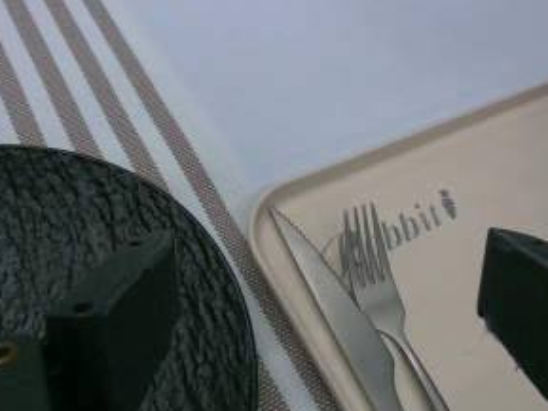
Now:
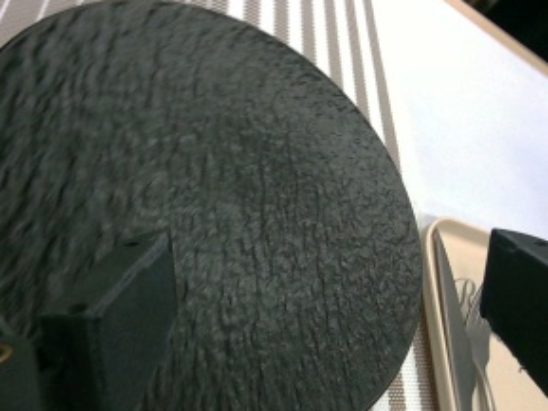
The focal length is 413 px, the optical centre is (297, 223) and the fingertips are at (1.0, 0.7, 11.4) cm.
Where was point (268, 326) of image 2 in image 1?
out of view
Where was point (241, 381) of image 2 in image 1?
out of view
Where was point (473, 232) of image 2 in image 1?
[323, 173]
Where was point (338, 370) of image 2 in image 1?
out of view
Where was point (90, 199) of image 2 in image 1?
out of view
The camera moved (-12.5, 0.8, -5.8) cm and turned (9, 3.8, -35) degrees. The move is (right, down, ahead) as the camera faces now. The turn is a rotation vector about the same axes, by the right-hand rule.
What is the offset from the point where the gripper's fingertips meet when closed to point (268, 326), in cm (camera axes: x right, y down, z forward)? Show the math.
In image 1: out of view, so can't triangulate
Depth by eye ≈ 17.4 cm
Right of the camera = (x - centre x) * depth / focal length = (268 - 297) * 17.4 / 413 = -1.2 cm
Down from the camera = (y - centre y) * depth / focal length = (326 - 223) * 17.4 / 413 = 4.3 cm
Offset = (right, down, depth) - fingertips = (-1.2, 4.3, 17.4) - (1.0, 0.7, 11.4) = (-2.2, 3.6, 6.0) cm
Between the fingers? no
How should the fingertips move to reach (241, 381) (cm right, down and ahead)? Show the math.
In image 1: out of view, so can't triangulate
Depth by eye ≈ 15.5 cm
Right of the camera = (x - centre x) * depth / focal length = (241 - 297) * 15.5 / 413 = -2.1 cm
Down from the camera = (y - centre y) * depth / focal length = (381 - 223) * 15.5 / 413 = 5.9 cm
Offset = (right, down, depth) - fingertips = (-2.1, 5.9, 15.5) - (1.0, 0.7, 11.4) = (-3.1, 5.2, 4.1) cm
Between the fingers? no
